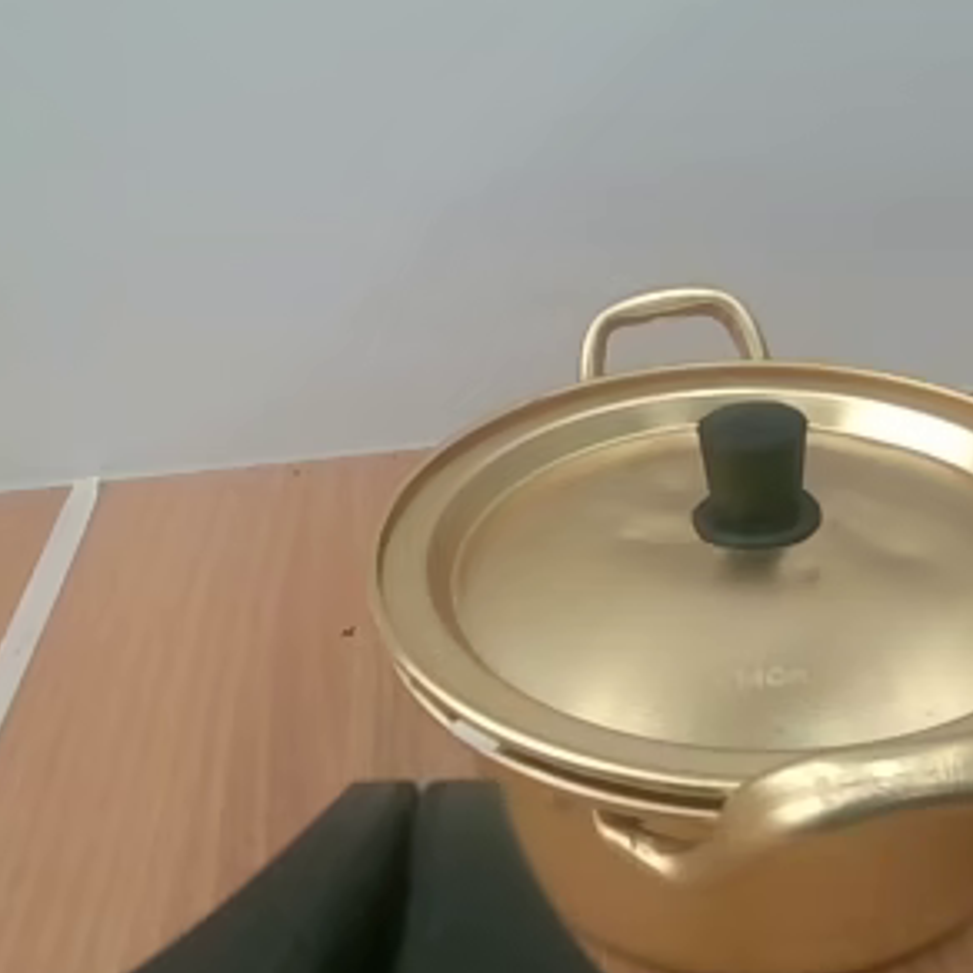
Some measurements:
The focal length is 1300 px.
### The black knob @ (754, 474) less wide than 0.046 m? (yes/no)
yes

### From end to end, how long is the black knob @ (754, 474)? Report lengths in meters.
0.032 m or so.

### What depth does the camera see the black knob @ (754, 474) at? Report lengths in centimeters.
I'd say 27.1 cm.

